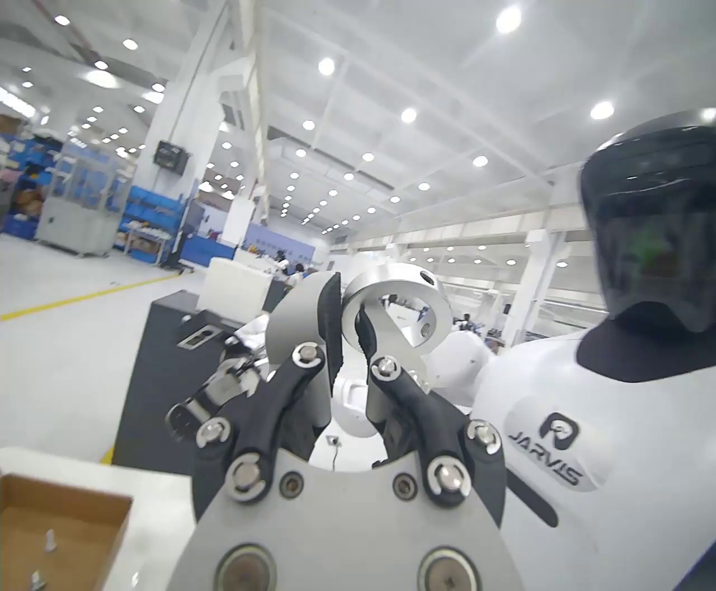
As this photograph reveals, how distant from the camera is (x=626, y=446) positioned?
0.662 ft

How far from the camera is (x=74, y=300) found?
2805 millimetres

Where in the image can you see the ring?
(403, 312)

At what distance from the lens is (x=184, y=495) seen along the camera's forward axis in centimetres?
54.6

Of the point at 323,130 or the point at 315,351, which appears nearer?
the point at 315,351

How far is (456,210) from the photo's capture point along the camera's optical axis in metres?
7.126

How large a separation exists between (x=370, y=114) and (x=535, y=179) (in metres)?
3.737

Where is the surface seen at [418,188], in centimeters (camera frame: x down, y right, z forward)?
(-297.8, 187.0, 715.3)

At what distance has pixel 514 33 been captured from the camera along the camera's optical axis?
10.490 feet

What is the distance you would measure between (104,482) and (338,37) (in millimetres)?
5967

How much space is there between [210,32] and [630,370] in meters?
6.642

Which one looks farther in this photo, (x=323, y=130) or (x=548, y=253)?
(x=323, y=130)

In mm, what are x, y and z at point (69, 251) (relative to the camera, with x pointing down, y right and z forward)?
(-837, -4883, 4351)

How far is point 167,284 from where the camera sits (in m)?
4.758

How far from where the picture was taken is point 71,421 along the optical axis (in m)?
1.407

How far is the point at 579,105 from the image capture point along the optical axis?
3.722 m

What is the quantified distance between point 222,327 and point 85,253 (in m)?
6.148

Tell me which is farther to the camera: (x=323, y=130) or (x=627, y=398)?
(x=323, y=130)
